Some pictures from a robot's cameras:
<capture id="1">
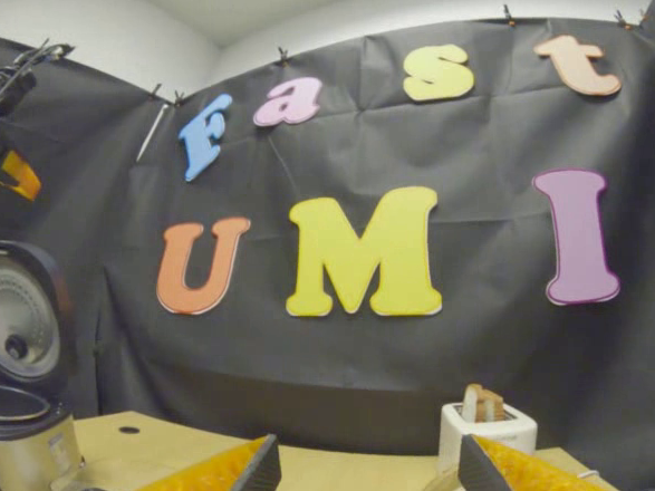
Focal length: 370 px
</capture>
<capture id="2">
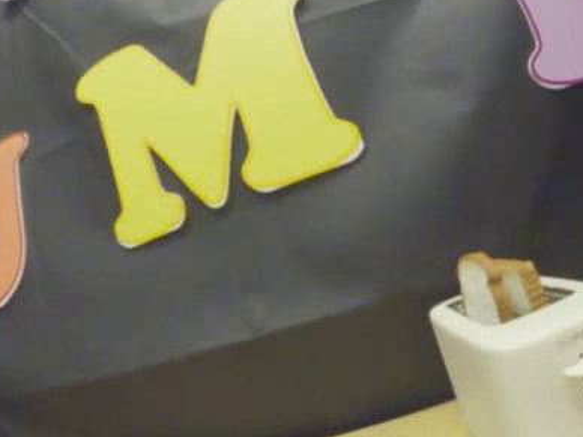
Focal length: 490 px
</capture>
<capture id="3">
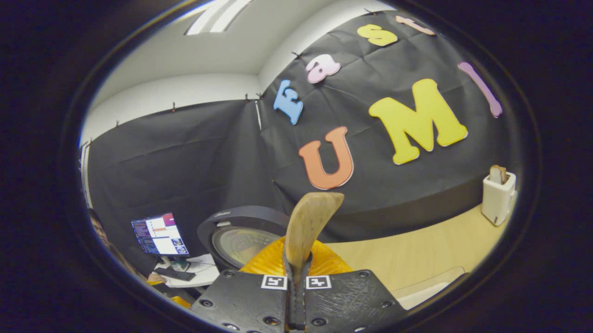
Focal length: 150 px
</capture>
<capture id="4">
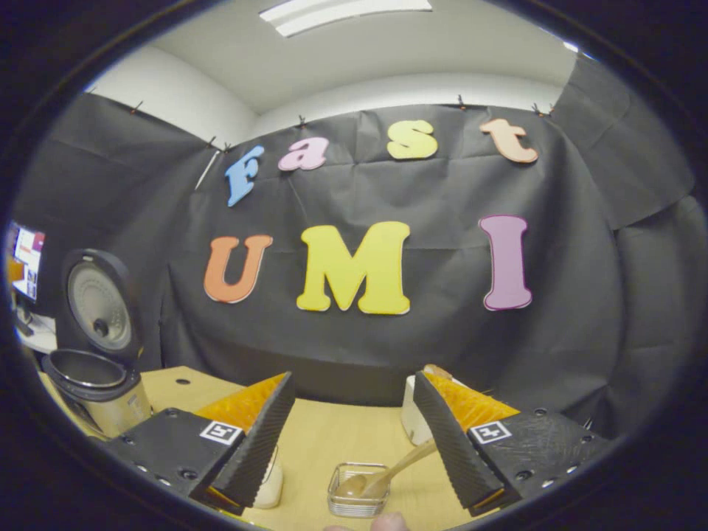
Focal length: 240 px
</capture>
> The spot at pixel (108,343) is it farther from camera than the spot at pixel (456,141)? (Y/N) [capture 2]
Y
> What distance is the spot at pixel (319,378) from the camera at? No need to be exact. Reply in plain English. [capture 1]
29 inches from the camera.
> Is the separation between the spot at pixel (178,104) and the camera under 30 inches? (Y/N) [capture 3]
N
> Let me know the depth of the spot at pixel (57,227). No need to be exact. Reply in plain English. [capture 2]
It's roughly 27 inches from the lens.
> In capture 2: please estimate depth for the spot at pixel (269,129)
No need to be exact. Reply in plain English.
Its depth is about 23 inches.
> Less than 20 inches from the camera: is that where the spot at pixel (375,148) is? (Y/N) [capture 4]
N
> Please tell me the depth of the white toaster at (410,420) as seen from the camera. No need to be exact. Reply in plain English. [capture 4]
The camera is 18 inches from the white toaster at (410,420).
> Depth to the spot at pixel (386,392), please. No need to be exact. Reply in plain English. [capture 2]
About 22 inches.
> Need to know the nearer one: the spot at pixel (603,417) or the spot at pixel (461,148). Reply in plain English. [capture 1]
The spot at pixel (603,417) is closer to the camera.
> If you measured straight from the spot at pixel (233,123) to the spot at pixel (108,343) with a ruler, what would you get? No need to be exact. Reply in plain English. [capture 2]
They're about 15 inches apart.
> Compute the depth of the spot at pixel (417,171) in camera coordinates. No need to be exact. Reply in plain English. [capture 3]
Estimated at 18 inches.
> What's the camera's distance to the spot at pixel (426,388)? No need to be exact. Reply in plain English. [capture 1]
The spot at pixel (426,388) sits about 25 inches away.
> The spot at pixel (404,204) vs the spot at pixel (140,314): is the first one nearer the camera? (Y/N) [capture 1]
Y
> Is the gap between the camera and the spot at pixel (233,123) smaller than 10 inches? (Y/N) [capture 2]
N
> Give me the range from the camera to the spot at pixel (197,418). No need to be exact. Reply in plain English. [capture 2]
Roughly 25 inches from the viewpoint.
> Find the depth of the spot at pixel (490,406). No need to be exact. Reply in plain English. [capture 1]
It's roughly 19 inches from the lens.
